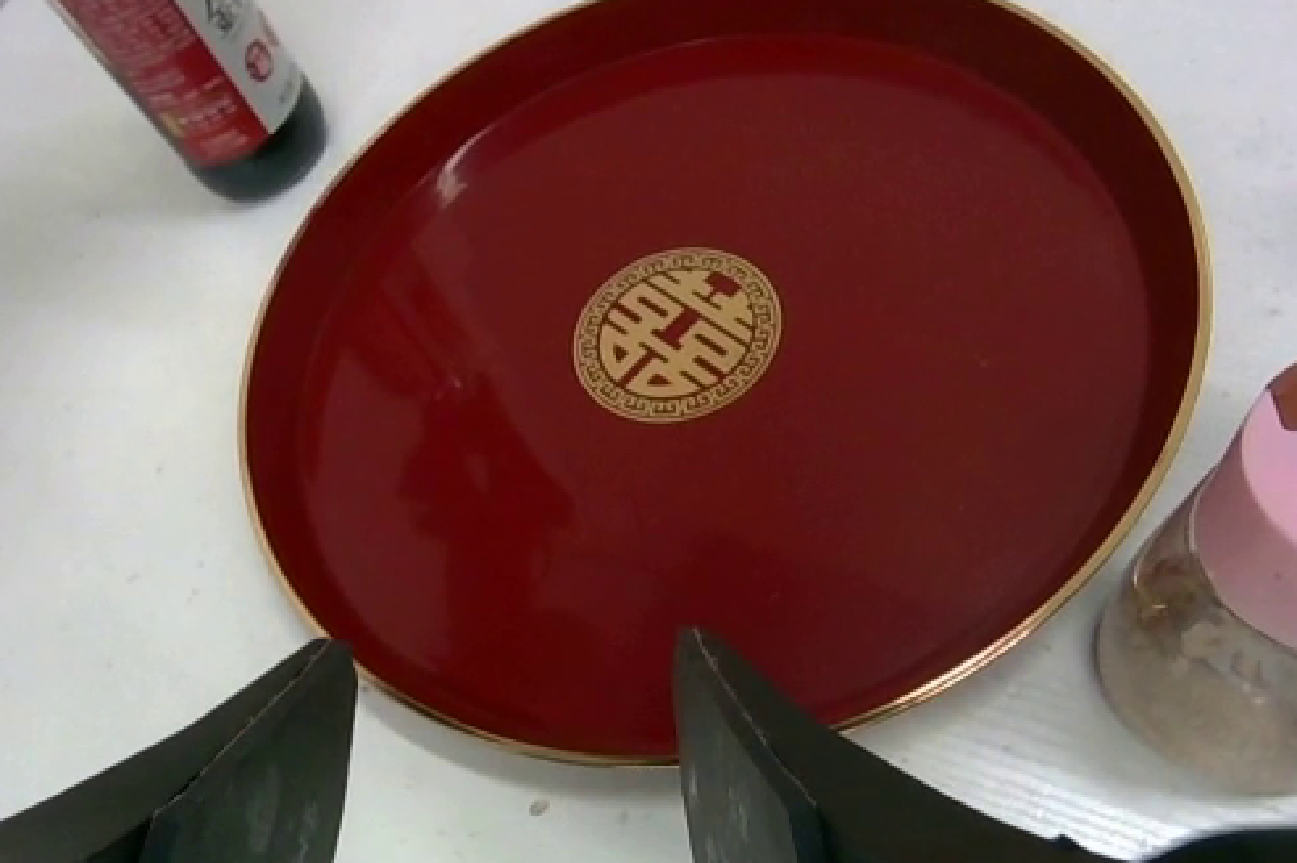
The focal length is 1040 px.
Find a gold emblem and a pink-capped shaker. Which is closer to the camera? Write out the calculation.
Gold emblem: at (680, 335), depth ≈ 34.4 cm
Pink-capped shaker: at (1240, 638), depth ≈ 19.0 cm
Depths: 19.0 < 34.4
Closer to the camera: pink-capped shaker
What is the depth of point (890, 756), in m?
0.269
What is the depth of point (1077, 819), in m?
0.249
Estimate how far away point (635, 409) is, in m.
0.337
